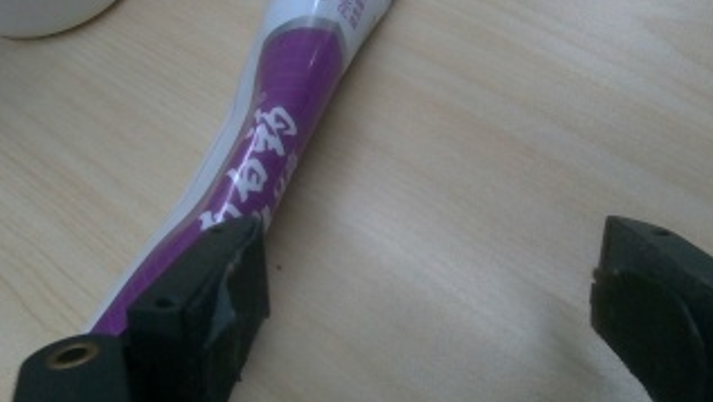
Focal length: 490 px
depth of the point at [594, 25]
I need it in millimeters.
159 millimeters
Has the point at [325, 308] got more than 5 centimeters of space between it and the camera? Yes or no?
yes
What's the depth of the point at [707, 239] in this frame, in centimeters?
12.3 centimeters
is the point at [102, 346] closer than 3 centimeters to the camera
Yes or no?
no
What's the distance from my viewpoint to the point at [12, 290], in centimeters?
14.6 centimeters
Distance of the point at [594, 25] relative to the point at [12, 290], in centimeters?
19.8 centimeters
